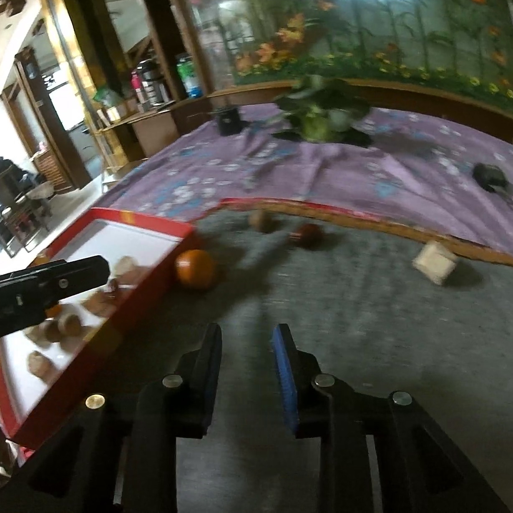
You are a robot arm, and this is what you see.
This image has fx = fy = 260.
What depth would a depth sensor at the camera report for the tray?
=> Close to 160 mm.
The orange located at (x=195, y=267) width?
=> That'd be about 32 mm.
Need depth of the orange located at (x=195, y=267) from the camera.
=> 201 mm, roughly.
